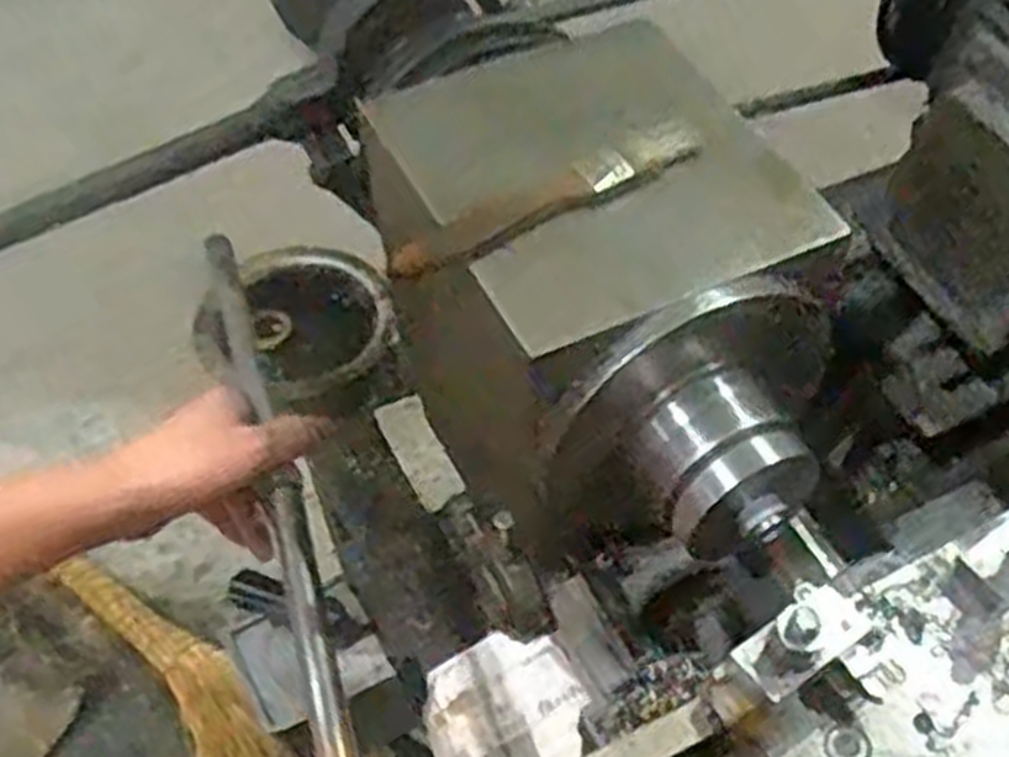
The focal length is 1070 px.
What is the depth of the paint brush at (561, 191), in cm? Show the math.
Opposite edges: (388, 271), (694, 133)
Real span across the line of sight ≈ 14.1 cm
Span in pixels = √((694 − 388)² + (271 − 133)²) = 336 px
Distance = focal length × real span ÷ span in pixels = 1070 × 14.1 ÷ 336 = 44.9 cm
